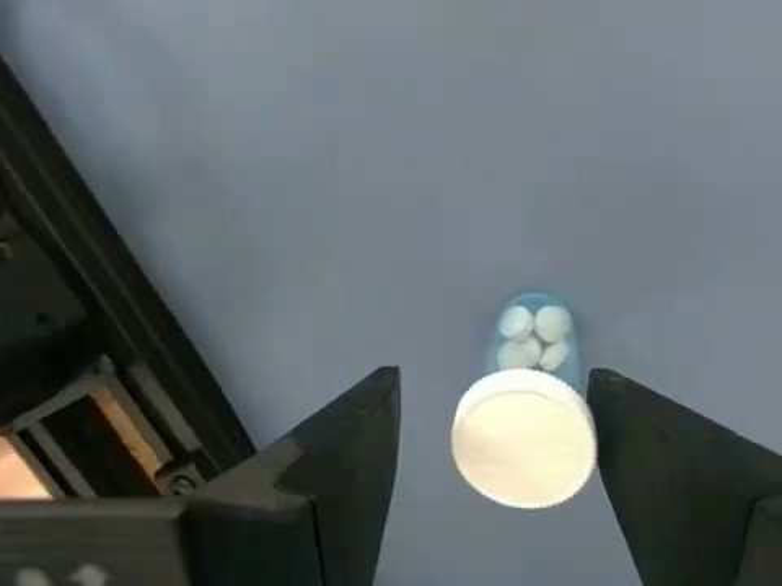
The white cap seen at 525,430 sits 17 millimetres from the gripper's fingertips.
